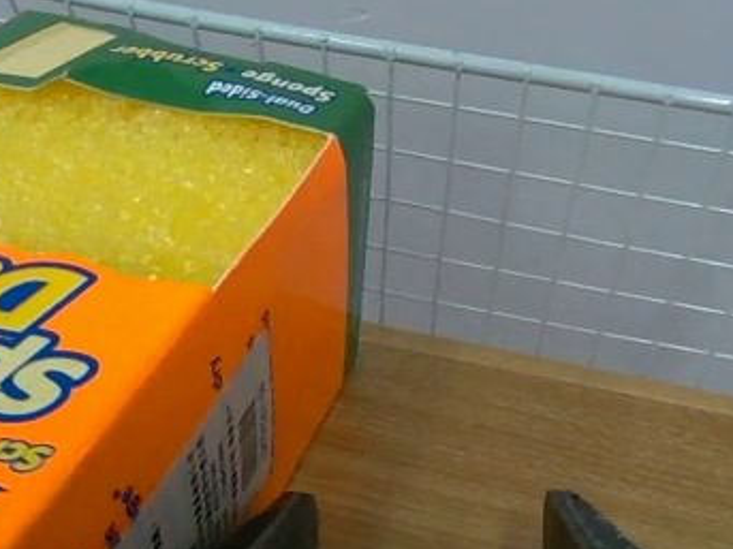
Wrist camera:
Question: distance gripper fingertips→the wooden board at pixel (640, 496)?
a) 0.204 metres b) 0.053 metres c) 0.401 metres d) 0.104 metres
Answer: b)

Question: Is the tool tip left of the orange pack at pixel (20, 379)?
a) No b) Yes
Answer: a)

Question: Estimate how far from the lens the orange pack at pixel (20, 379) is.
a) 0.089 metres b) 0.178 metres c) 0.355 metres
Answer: a)

